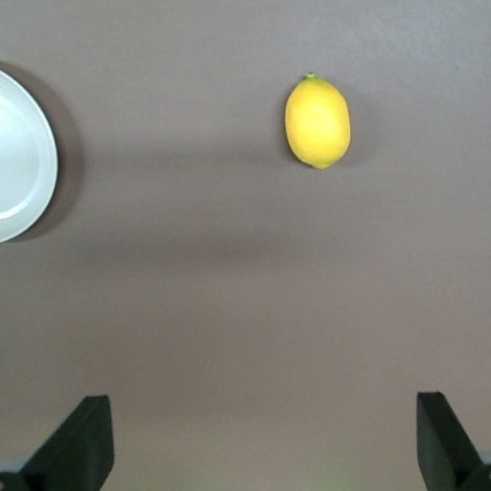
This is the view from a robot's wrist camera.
Prompt: How long is the lemon please?
Response: Tip to tip, the lemon measures about 0.089 m.

Prompt: Determine whether the lemon is narrower than 0.03 m. Yes or no?
Response: No

